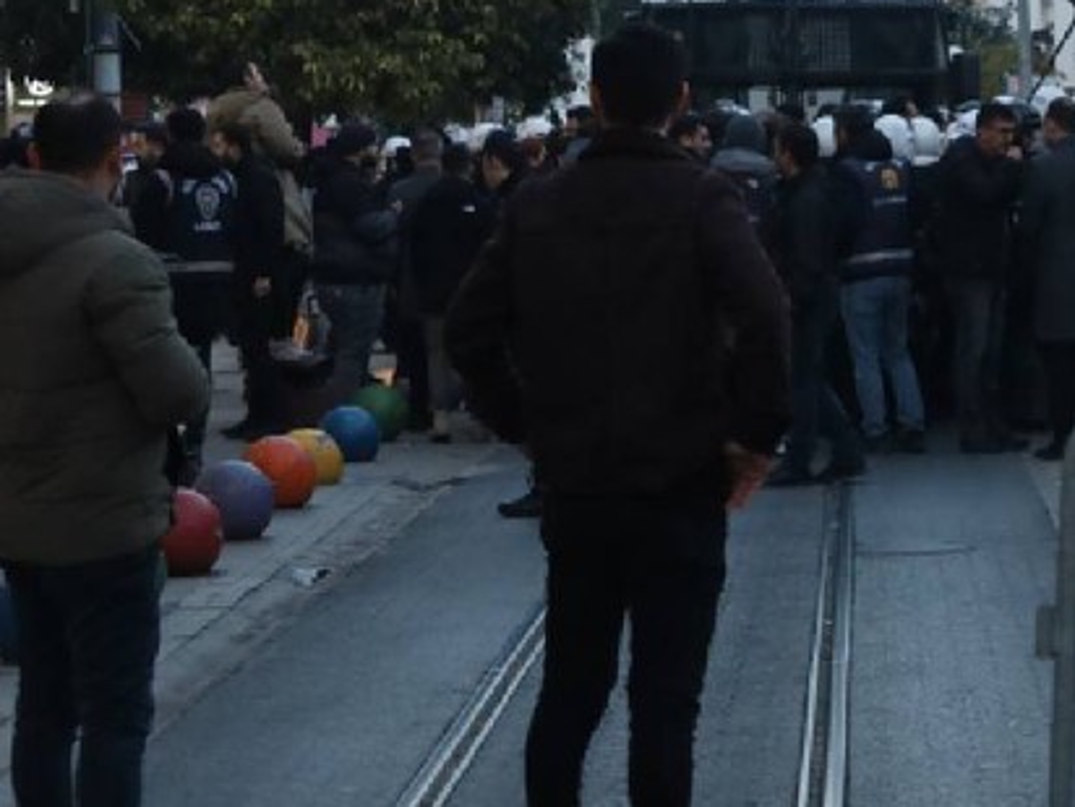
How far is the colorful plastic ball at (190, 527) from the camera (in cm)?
1478.1
